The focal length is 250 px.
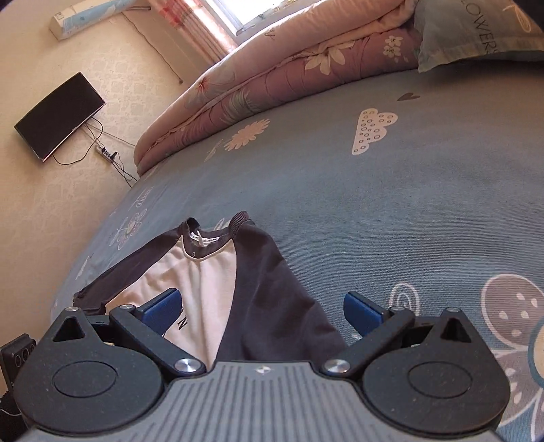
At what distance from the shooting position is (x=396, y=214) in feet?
0.737

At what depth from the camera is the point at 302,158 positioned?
1.307 feet

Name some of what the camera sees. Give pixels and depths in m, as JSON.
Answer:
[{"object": "dark screen", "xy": [60, 115], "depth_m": 1.339}, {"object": "blue patterned bedsheet", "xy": [340, 190], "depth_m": 0.295}]

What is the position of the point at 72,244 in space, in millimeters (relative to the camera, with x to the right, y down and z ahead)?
(-1471, 88, 1554)

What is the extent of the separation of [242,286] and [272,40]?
0.641m

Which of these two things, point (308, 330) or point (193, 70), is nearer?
point (308, 330)

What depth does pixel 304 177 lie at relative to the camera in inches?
14.13

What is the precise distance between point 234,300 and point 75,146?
2.109 metres

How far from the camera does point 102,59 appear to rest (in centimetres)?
158.2

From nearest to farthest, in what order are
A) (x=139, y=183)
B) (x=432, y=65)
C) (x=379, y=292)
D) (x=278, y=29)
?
(x=379, y=292), (x=432, y=65), (x=278, y=29), (x=139, y=183)

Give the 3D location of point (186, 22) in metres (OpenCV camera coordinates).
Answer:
(-0.758, -2.082, 1.770)

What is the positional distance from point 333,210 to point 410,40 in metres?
0.461

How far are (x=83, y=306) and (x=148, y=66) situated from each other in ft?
7.928

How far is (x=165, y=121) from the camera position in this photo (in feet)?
3.444

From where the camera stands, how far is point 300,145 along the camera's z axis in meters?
0.437

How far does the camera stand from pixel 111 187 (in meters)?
1.802

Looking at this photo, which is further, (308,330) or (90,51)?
(90,51)

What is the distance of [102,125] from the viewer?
1.705 m
